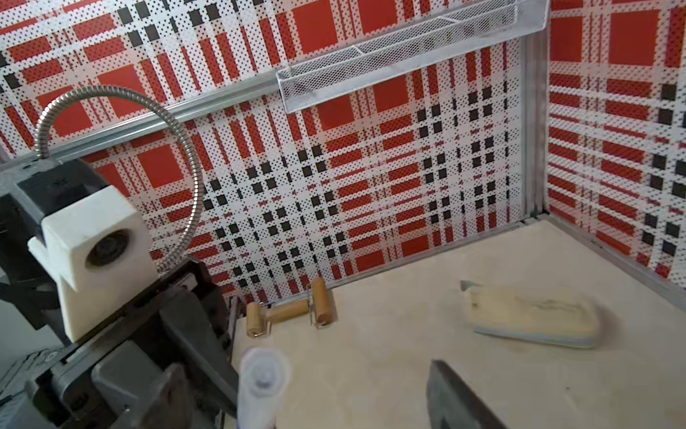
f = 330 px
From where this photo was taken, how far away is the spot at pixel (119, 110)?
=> 55.3 cm.
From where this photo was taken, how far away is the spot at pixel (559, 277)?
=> 63.0 cm.
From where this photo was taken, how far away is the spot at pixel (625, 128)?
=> 58.0 cm.
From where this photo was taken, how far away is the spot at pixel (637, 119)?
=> 55.6 cm.
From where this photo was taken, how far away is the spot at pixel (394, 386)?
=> 52.2 cm.
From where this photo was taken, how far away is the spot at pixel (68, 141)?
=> 54.5 cm.
